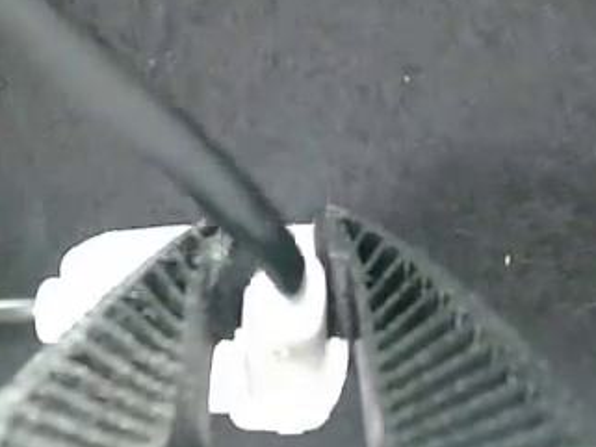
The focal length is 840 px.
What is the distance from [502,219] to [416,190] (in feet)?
0.053

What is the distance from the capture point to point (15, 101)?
0.541ft

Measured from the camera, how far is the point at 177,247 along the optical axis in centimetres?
11.9

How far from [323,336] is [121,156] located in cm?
6.4

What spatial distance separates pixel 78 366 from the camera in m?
0.096

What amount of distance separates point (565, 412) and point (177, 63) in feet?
0.322

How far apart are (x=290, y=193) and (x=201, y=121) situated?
22 mm

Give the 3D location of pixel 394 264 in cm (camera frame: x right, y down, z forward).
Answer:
(1.3, 0.6, 11.5)

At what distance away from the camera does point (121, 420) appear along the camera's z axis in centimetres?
9.0

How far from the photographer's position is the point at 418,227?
155mm

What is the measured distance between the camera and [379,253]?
119 millimetres

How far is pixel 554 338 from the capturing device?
0.506 ft

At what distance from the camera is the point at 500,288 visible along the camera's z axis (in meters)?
0.154

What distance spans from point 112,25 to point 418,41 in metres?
0.058

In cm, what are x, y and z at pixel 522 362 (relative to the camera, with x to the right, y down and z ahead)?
(2.5, 1.5, 9.5)

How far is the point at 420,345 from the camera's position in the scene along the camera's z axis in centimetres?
10.0

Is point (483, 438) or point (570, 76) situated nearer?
point (483, 438)

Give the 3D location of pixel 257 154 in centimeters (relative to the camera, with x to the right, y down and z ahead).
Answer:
(-0.8, -1.3, 15.8)

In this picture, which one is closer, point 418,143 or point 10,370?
point 418,143

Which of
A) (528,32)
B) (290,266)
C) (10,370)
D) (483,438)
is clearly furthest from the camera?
(10,370)

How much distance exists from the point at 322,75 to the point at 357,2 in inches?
0.58

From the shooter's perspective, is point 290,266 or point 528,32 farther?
point 528,32

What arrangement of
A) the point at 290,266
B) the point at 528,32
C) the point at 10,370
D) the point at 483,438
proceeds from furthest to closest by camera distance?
the point at 10,370 > the point at 528,32 > the point at 290,266 > the point at 483,438
